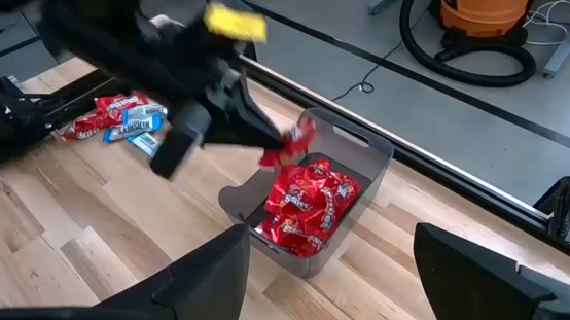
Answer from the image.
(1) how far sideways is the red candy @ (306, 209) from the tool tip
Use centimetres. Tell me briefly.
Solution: Just about 1.0 centimetres left.
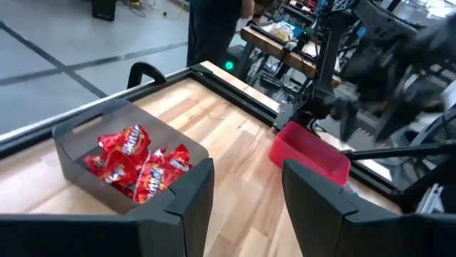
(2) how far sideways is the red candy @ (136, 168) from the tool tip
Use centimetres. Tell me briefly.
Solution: Just about 14.6 centimetres left.
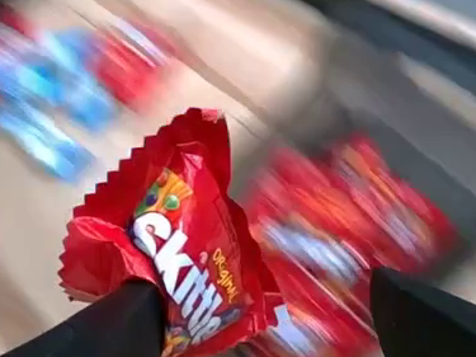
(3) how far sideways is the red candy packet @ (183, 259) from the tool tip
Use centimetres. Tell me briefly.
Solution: Just about 2.3 centimetres left.
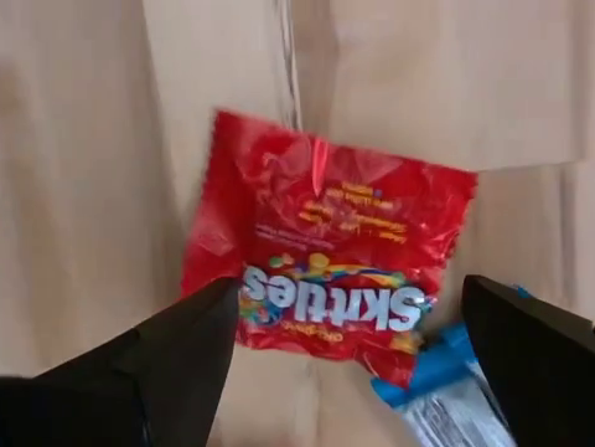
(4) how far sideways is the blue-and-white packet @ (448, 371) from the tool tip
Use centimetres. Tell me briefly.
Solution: Just about 3.0 centimetres right.
